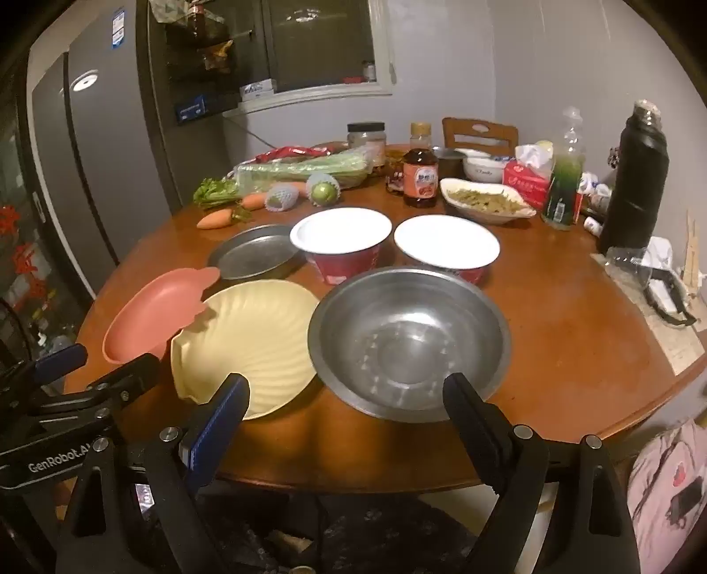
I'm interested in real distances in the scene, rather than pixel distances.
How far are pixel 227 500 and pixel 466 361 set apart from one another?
346 mm

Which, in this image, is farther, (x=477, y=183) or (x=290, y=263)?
(x=477, y=183)

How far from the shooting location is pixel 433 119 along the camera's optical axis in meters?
1.20

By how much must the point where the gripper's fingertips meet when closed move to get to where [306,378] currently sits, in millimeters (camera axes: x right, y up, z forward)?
(-31, -18, 60)

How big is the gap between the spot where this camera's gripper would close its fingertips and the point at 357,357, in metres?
0.08

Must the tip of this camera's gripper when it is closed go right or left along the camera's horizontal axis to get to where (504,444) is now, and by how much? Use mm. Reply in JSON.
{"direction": "right", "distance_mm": 45}

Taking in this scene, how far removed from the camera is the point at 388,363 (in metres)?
0.21

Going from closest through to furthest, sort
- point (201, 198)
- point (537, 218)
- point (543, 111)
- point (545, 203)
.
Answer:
1. point (545, 203)
2. point (537, 218)
3. point (201, 198)
4. point (543, 111)

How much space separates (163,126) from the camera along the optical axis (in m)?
0.70

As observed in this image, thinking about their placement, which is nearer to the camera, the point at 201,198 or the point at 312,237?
the point at 312,237

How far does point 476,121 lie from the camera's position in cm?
101.8

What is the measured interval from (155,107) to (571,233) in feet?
4.26

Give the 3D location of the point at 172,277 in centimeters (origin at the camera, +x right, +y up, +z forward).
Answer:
(-23.1, 3.2, 30.4)

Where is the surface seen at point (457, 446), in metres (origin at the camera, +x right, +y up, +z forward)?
(0.075, -0.099, 0.159)

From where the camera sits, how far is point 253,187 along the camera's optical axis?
0.52 m

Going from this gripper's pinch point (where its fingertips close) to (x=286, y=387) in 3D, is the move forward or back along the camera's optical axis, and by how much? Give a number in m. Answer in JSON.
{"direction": "forward", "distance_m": 0.065}

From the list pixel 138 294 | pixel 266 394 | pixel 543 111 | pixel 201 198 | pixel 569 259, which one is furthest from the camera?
pixel 543 111

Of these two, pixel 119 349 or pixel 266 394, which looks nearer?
pixel 266 394

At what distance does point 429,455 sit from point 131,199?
1236 millimetres

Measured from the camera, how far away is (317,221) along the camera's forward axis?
317 mm

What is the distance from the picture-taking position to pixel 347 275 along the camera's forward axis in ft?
0.93

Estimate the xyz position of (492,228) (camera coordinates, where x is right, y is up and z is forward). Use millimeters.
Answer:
(229, 117, 383)

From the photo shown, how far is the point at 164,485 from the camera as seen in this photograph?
0.149ft

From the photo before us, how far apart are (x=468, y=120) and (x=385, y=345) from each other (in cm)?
133.2

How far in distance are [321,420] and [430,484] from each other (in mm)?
89

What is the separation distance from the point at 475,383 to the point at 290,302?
0.17 m

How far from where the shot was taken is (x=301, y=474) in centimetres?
15.4
